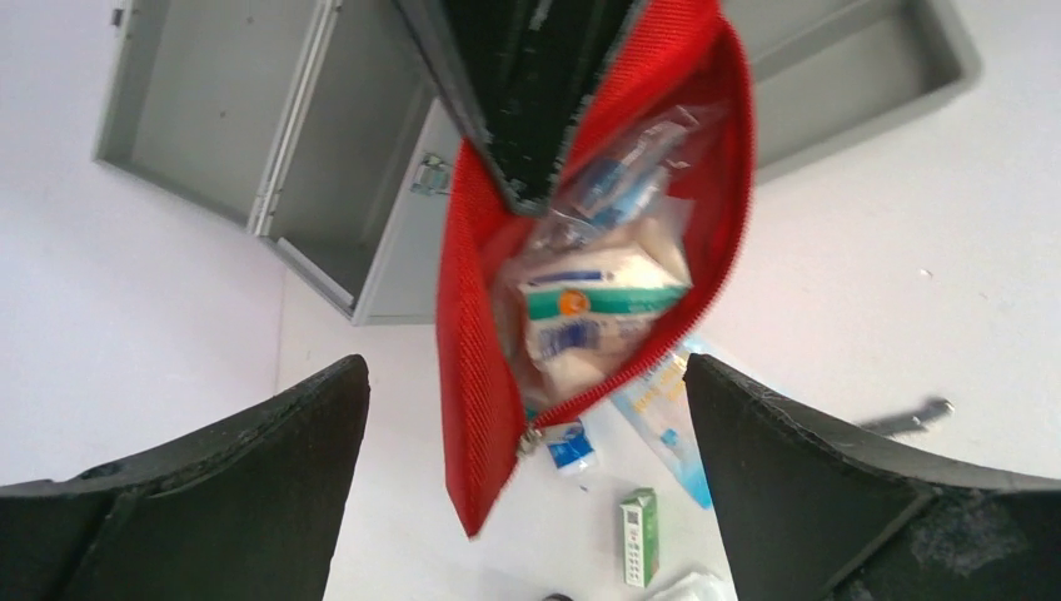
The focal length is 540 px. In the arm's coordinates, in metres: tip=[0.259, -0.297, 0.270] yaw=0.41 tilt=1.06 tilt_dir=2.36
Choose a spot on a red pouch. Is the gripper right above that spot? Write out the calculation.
Red pouch: at (680, 65)
Spot straight below the gripper: (527, 367)
Offset right in the picture ~ 0.036 m
Offset up in the picture ~ 0.088 m
Picture right, in the arm's axes = (cos(yaw), sin(yaw)) = (cos(0.41), sin(0.41)) = (0.917, 0.399)
Picture up, in the arm's axes = (-sin(yaw), cos(yaw)) = (-0.399, 0.917)
Move = offset right * picture right + offset up * picture up = 0.036 * (0.917, 0.399) + 0.088 * (-0.399, 0.917) = (-0.002, 0.095) m
Goal = tip + move = (0.259, -0.297) + (-0.002, 0.095) = (0.257, -0.202) m
Length of the move = sqrt((-0.002)**2 + 0.095**2) = 0.095 m
Lined up (within 0.02 m)? 0.095 >= 0.02, so no
